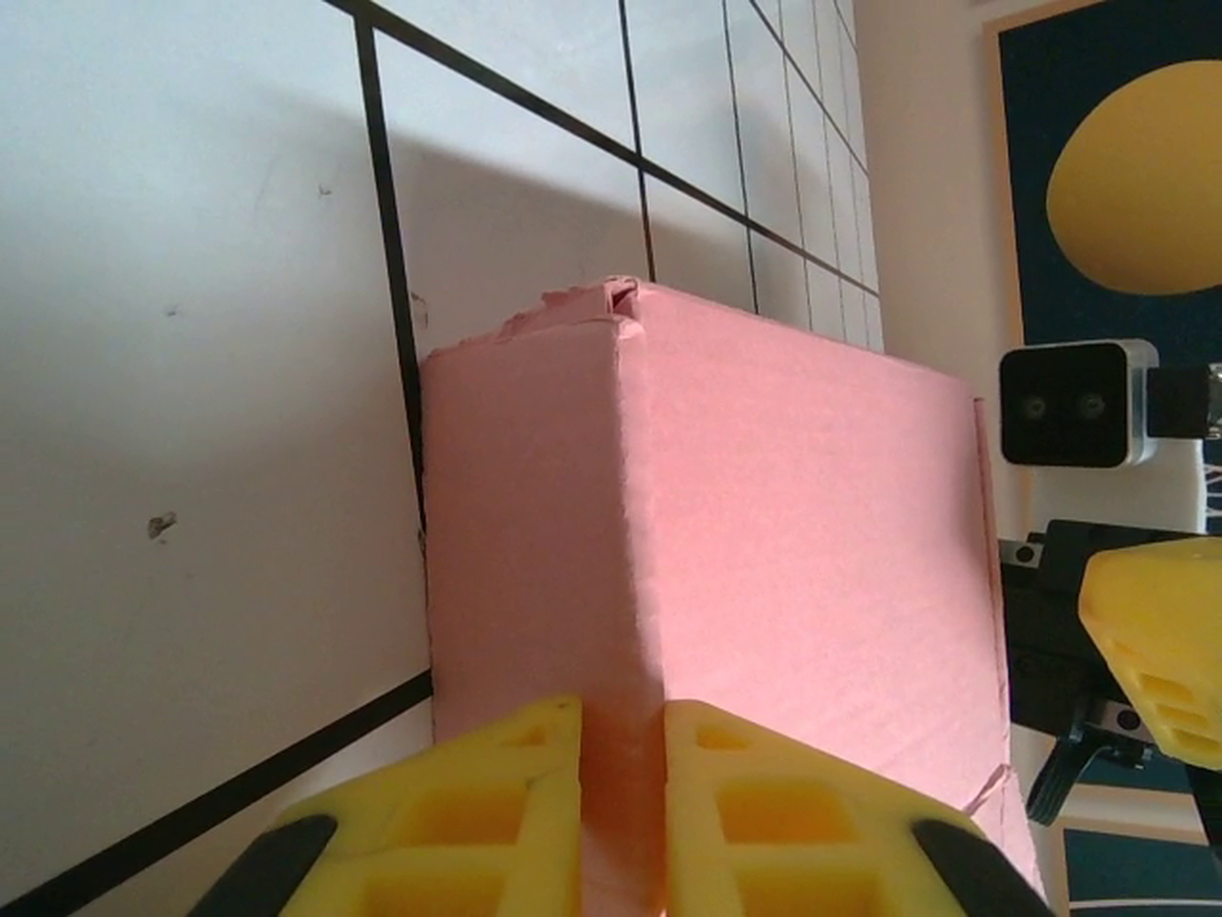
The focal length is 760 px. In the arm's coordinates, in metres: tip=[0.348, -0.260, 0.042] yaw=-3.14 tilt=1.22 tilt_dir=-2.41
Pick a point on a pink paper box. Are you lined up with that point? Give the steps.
Pink paper box: pixel (694, 497)
Where the gripper would land if lowered straight down: (433, 724)
Offset right in the picture ≈ 0.001 m
Offset up in the picture ≈ 0.030 m
Picture right, in the arm's axes = (cos(yaw), sin(yaw)) = (cos(-3.14), sin(-3.14)) = (-1.000, -0.002)
Picture up, in the arm's axes = (-sin(yaw), cos(yaw)) = (0.002, -1.000)
Move = offset right × picture right + offset up × picture up = 0.001 × (-1.000, -0.002) + 0.030 × (0.002, -1.000) = (-0.001, -0.030) m
Goal = tip + move = (0.348, -0.260) + (-0.001, -0.030) = (0.347, -0.290) m
Length of the move = √((-0.001)² + (-0.030)²) = 0.030 m
Lined up (within 0.02 m)? 0.030 ≥ 0.02, so no
